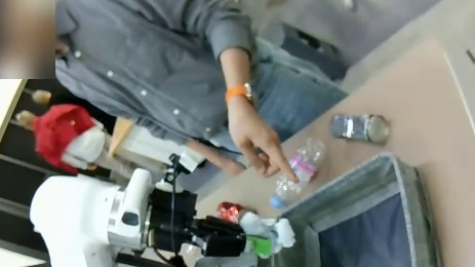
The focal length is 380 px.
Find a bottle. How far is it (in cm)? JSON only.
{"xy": [306, 160], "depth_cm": 74.7}
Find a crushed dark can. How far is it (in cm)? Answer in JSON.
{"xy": [370, 127], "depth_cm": 59.9}
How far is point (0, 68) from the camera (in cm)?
72.1
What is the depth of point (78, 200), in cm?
50.7
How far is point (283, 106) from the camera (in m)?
0.980
